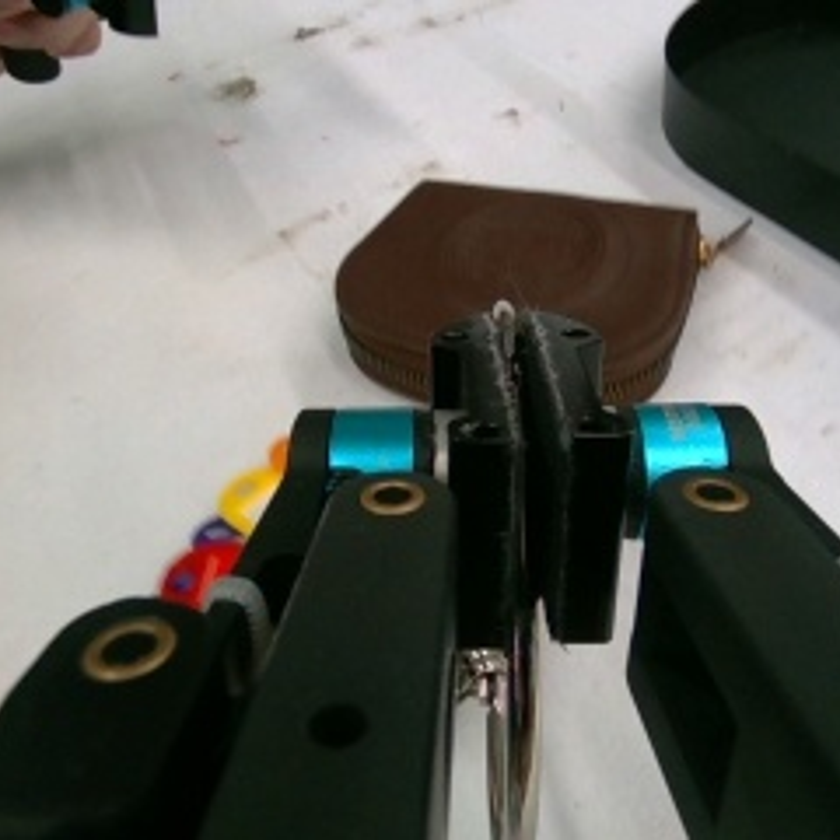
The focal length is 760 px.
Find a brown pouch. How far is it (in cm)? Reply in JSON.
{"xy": [589, 260], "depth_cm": 22.8}
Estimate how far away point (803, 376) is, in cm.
22.1
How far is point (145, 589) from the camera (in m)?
0.209
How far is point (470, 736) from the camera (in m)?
0.168
